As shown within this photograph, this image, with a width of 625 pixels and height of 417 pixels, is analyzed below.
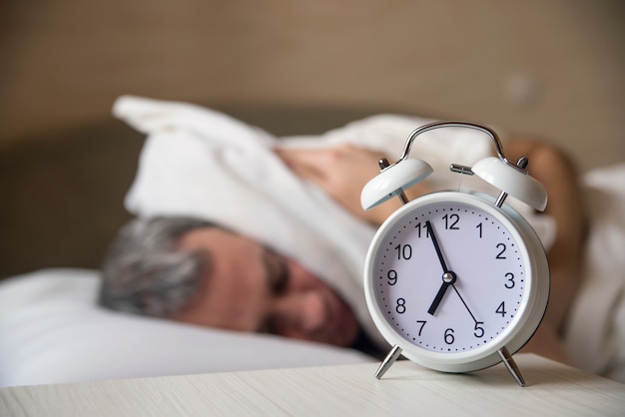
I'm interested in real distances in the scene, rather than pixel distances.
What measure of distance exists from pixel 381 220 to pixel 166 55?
1.06m

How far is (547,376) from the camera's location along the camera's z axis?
0.63m

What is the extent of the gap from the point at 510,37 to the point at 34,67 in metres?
1.68

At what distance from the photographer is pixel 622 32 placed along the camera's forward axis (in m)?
2.69

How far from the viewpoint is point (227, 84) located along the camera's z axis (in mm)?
2215

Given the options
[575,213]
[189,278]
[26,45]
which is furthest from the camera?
[26,45]

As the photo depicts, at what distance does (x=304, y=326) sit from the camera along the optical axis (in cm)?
136

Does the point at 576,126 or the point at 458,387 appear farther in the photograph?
the point at 576,126

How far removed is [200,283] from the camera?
131cm

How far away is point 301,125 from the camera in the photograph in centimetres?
228

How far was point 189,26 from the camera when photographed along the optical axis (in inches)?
84.5

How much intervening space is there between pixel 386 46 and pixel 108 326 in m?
1.56

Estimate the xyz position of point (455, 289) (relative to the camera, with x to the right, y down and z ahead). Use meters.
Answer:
(0.13, 0.07, 0.61)

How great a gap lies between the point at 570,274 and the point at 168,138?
0.96 meters

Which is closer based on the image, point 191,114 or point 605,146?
point 191,114

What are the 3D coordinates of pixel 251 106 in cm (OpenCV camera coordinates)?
(-20, -34, 225)

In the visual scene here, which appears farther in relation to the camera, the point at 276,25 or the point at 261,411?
the point at 276,25

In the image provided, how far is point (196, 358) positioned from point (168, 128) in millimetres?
777

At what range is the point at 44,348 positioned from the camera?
116cm

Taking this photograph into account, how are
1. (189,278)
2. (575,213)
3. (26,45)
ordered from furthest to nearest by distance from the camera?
(26,45) → (575,213) → (189,278)

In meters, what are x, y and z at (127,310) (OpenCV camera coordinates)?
(-0.38, 0.21, 1.38)

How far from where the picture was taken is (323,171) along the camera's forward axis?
60.8 inches

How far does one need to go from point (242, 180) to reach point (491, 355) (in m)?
0.96
